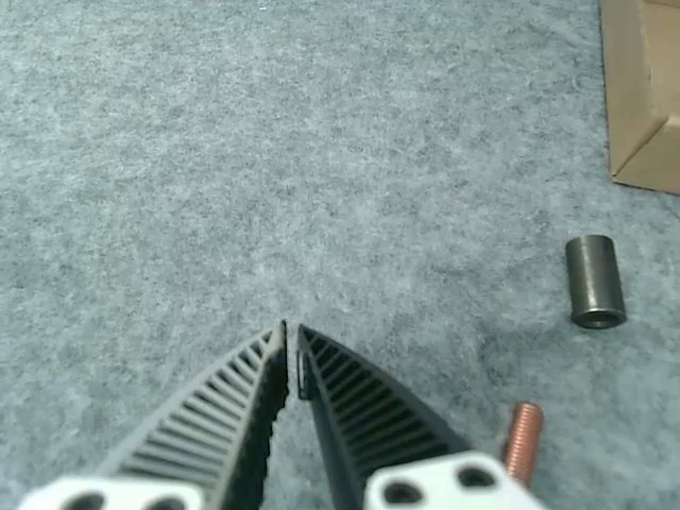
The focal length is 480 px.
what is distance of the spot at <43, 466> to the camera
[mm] Around 150mm
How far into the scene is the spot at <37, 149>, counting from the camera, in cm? Around 19.7cm
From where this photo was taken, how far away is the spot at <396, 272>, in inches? Around 7.0in
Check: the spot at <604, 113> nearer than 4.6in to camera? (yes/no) No
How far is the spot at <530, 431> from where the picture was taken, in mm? Around 145mm
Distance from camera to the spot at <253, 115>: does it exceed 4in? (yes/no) Yes
